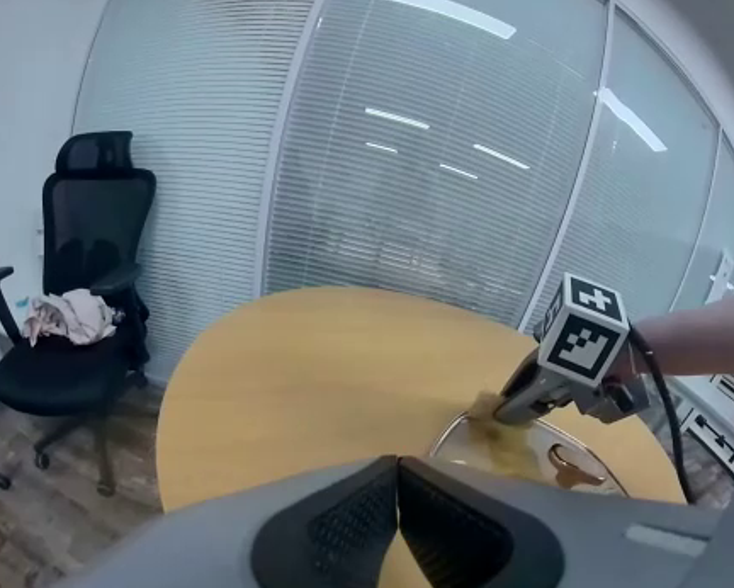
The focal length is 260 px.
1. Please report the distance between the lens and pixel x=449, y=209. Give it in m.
Depth: 0.879 m.
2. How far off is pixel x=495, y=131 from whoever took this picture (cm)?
Estimated at 78.8 cm.
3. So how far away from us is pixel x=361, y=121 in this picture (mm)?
Roughly 802 mm from the viewpoint.
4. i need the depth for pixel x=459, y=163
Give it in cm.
The camera is 83.2 cm from pixel x=459, y=163.
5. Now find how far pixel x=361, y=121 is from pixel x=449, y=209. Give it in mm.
I get 428 mm.
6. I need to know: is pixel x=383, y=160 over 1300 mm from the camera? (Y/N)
N
